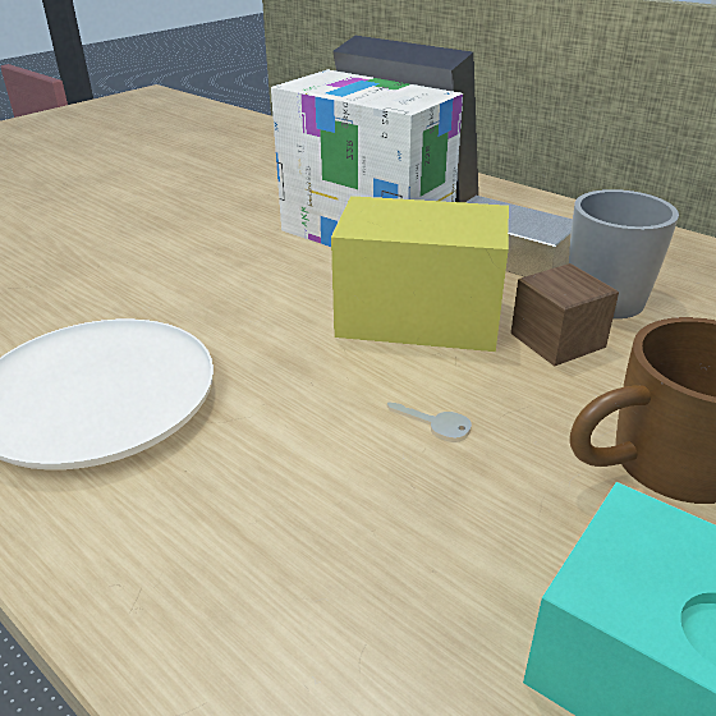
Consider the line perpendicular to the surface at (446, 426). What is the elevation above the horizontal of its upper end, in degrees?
90°

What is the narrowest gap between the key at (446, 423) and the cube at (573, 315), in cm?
8.3 centimetres

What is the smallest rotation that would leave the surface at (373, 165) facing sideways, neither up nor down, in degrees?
0°

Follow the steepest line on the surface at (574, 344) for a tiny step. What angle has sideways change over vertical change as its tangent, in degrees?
0°

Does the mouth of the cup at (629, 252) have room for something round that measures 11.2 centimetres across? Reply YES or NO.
NO

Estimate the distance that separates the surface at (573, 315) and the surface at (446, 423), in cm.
11.0 centimetres

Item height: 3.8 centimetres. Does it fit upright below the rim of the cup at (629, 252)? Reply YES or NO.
YES

